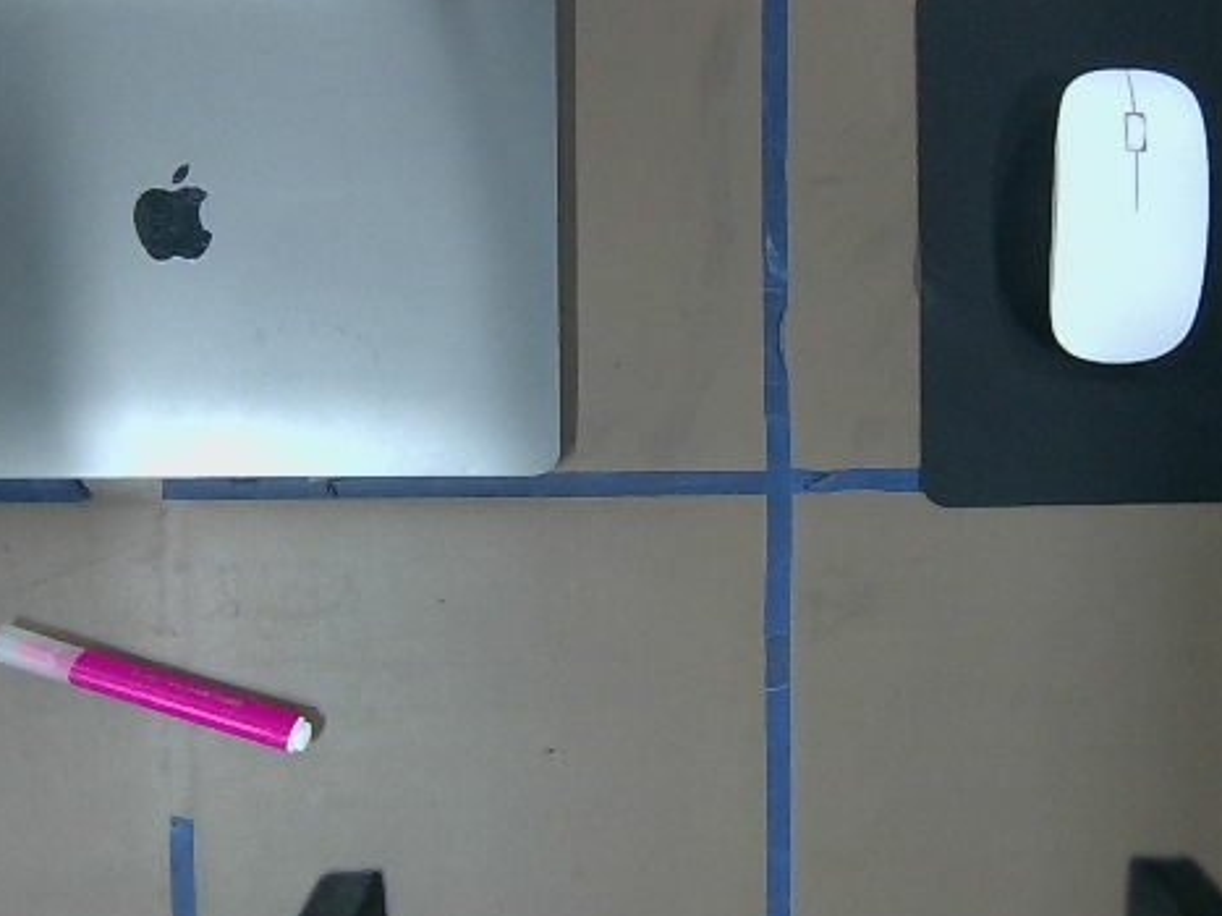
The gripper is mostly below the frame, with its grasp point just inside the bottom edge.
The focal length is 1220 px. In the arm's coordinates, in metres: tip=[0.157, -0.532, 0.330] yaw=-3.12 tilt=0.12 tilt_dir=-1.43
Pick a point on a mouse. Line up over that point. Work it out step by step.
Mouse: pixel (1129, 223)
Where the gripper would land: (705, 602)
Gap right in the image ~ 0.162 m
Gap up in the image ~ 0.142 m
Image right, in the arm's axes = (cos(yaw), sin(yaw)) = (cos(-3.12), sin(-3.12)) = (-1.000, -0.022)
Image up, in the arm's axes = (-sin(yaw), cos(yaw)) = (0.022, -1.000)
Move = gap right * image right + gap up * image up = 0.162 * (-1.000, -0.022) + 0.142 * (0.022, -1.000) = (-0.159, -0.146) m
Goal = tip + move = (0.157, -0.532) + (-0.159, -0.146) = (-0.002, -0.678) m
Length of the move = sqrt((-0.159)**2 + (-0.146)**2) = 0.216 m
Already lined up (within 0.02 m)? 0.216 >= 0.02, so no
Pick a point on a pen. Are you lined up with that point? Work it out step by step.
Pen: pixel (163, 689)
Where the gripper would land: (705, 602)
Gap right in the image ~ -0.221 m
Gap up in the image ~ -0.029 m
Image right, in the arm's axes = (cos(yaw), sin(yaw)) = (cos(-3.12), sin(-3.12)) = (-1.000, -0.022)
Image up, in the arm's axes = (-sin(yaw), cos(yaw)) = (0.022, -1.000)
Move = gap right * image right + gap up * image up = -0.221 * (-1.000, -0.022) + (-0.029) * (0.022, -1.000) = (0.220, 0.034) m
Goal = tip + move = (0.157, -0.532) + (0.220, 0.034) = (0.377, -0.498) m
Length of the move = sqrt(0.220**2 + 0.034**2) = 0.223 m
Lined up (within 0.02 m)? 0.223 >= 0.02, so no
